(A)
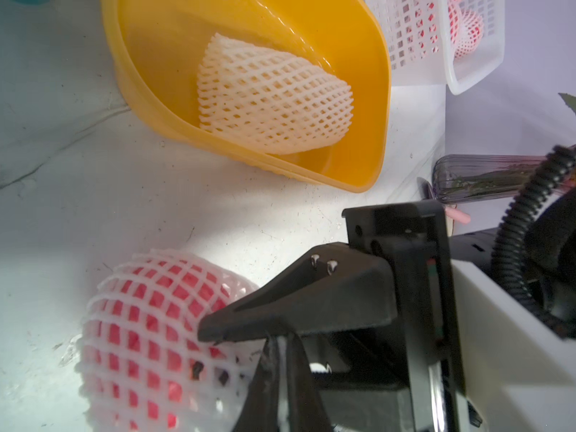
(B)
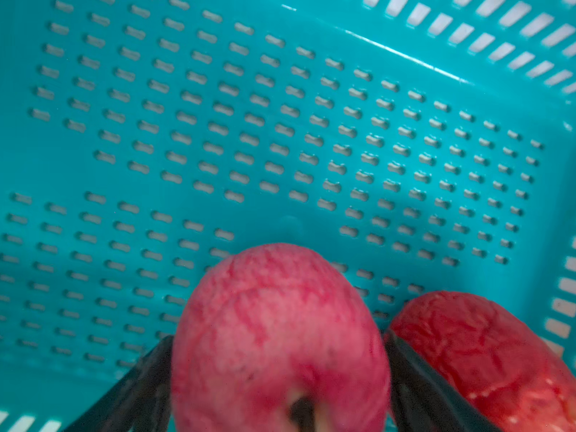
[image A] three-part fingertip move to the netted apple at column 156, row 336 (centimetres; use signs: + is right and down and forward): (-5.2, -0.3, 0.4)
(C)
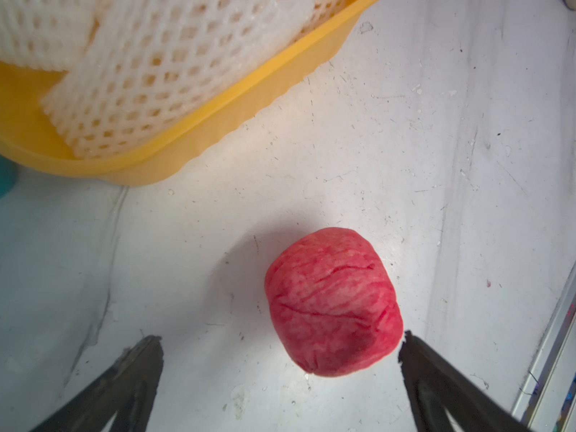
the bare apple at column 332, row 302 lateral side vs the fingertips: right
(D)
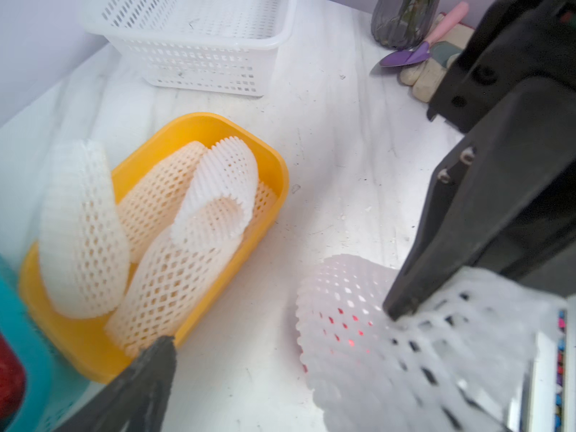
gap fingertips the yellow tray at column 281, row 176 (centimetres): 18.6
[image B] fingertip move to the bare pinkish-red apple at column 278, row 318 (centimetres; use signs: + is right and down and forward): (-0.2, -4.0, -2.0)
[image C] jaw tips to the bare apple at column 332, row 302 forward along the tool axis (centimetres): 1.9
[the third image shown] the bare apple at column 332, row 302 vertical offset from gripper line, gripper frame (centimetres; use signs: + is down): -0.5
